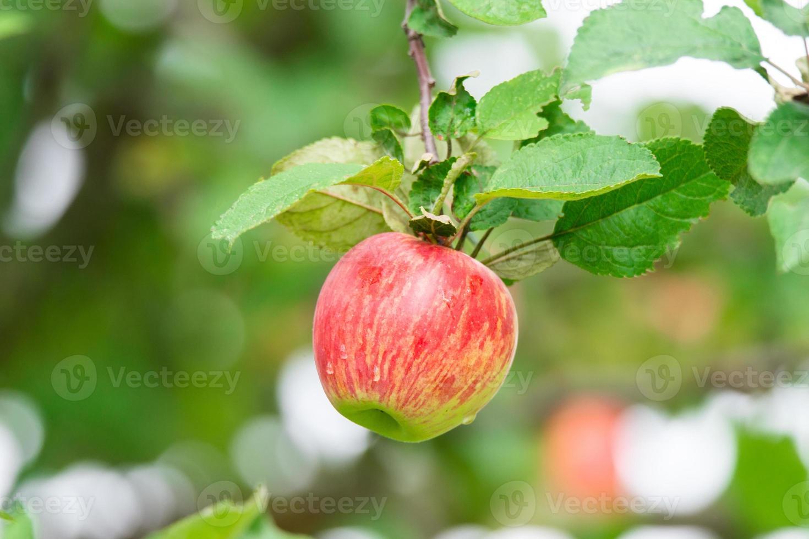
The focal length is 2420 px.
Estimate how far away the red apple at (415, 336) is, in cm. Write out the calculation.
Opposite edges: (408, 234), (408, 442)
True size ≈ 6.8 cm
Apparent size = 442 − 234 = 208 px
Depth = focal length × true size / apparent size = 2420 × 6.8 / 208 = 79.1 cm
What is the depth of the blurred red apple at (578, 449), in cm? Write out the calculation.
Opposite edges: (582, 397), (582, 499)
True size ≈ 9.6 cm
Apparent size = 499 − 397 = 102 px
Depth = focal length × true size / apparent size = 2420 × 9.6 / 102 = 227.8 cm
